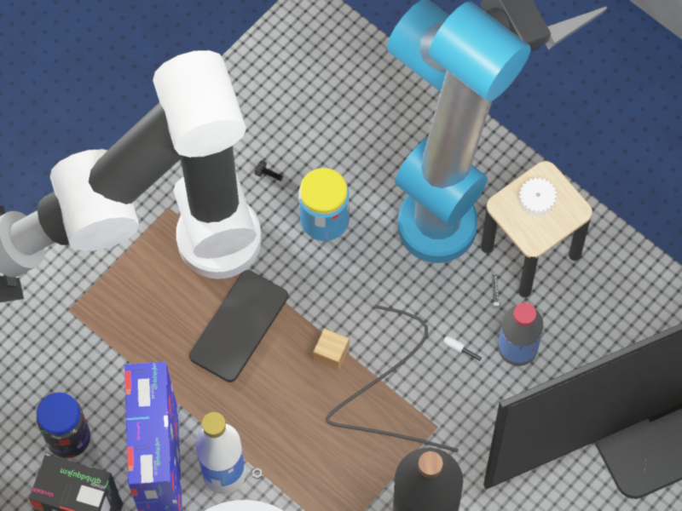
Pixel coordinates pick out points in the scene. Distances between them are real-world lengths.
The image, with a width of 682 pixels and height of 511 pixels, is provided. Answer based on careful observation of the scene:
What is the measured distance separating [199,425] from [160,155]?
1.563ft

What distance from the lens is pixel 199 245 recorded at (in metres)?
2.964

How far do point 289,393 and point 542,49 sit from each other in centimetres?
145.5

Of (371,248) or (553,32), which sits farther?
(371,248)

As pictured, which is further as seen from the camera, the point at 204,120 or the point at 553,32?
the point at 553,32

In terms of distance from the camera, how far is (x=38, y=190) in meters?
4.142

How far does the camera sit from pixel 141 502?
9.314ft

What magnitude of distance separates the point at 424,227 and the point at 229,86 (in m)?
0.482

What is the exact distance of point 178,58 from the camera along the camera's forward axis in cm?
265.8

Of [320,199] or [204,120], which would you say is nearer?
[204,120]

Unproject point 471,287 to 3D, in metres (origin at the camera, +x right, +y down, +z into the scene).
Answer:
(0.188, 0.046, 3.071)

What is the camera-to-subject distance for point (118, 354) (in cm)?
303.7

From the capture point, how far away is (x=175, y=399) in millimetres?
2958

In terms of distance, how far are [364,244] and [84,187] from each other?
515mm

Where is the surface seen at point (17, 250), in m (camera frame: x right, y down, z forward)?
(-0.430, -0.006, 2.837)

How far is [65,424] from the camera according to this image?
113.22 inches

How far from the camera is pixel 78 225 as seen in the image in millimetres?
2731

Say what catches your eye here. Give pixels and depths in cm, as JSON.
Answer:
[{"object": "box", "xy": [153, 438], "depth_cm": 278.1}, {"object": "jar", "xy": [324, 204], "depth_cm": 299.9}]
